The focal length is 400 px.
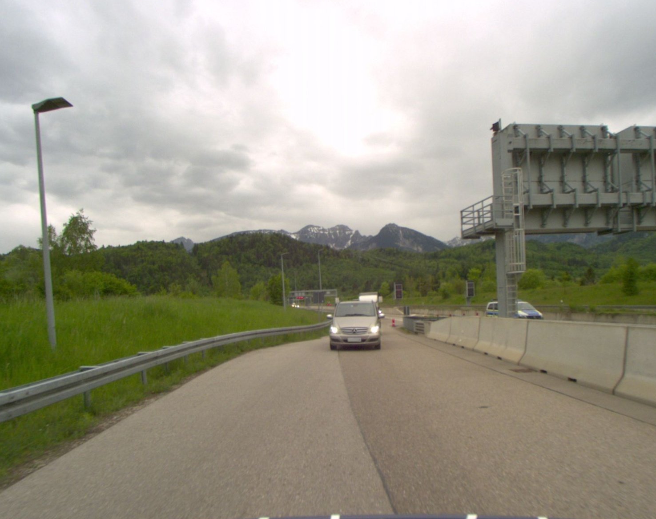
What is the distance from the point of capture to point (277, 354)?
48.2ft

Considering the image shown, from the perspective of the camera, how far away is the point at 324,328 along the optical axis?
92.2ft

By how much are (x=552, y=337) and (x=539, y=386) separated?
4.86 ft

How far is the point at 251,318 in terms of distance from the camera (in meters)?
24.3

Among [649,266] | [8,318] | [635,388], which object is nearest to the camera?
[635,388]

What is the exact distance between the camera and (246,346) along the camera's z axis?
15549 mm

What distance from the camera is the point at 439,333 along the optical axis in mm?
18648

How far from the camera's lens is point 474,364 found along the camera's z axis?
11042mm

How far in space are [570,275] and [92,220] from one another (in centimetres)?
7162

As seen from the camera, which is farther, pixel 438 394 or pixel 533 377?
pixel 533 377

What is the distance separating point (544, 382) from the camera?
27.2 feet

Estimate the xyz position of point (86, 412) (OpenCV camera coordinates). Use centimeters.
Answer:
(-385, 246, 626)

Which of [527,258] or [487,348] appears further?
[527,258]

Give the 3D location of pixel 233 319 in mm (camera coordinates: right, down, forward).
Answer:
(-5101, 3307, 21678)

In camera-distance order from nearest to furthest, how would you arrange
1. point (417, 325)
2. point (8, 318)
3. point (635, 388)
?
point (635, 388) < point (8, 318) < point (417, 325)

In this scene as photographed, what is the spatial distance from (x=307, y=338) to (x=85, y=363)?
13.2 metres

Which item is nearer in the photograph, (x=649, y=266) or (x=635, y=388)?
(x=635, y=388)

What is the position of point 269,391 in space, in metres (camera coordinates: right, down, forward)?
(-1.20, 2.70, 7.98)

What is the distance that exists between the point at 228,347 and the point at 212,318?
5.35m

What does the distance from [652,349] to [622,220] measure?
17.7 m

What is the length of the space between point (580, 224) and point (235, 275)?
62.4m

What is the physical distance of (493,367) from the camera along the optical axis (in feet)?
34.2

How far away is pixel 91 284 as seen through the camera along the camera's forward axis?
78.5 feet
